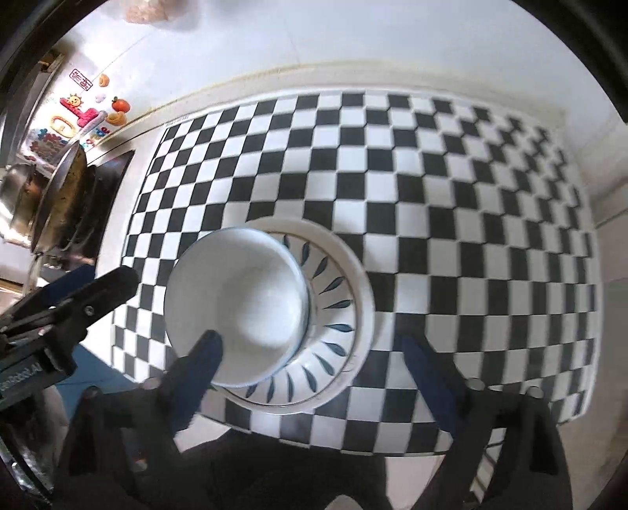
What depth does the camera see pixel (280, 155) at? No need to be exact.
28 cm, roughly.
quick q: pixel (284, 144) under 60 cm from the cam? (Y/N)
Y.
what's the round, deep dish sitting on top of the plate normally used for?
it's normally used for holding food like soup, rice or cereal.
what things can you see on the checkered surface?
a bowl and a plate
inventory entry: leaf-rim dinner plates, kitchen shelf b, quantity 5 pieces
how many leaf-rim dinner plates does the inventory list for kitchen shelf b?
the inventory lists 5 pieces.
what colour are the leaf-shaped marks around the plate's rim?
dark blue
Any idea how far the larger white plate located at (363, 283) is from pixel (411, 435)? No need to be exact.
Somewhere around 17 cm.
